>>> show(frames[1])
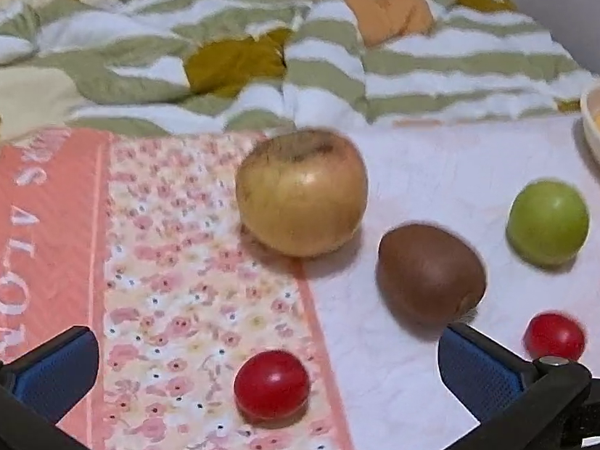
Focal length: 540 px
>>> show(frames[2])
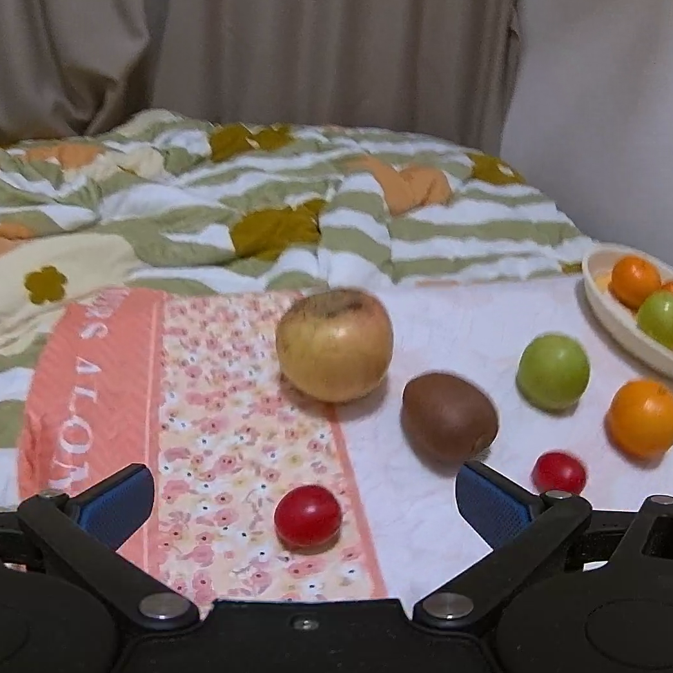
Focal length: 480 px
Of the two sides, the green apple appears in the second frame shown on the right.
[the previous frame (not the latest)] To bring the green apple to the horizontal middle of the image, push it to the left.
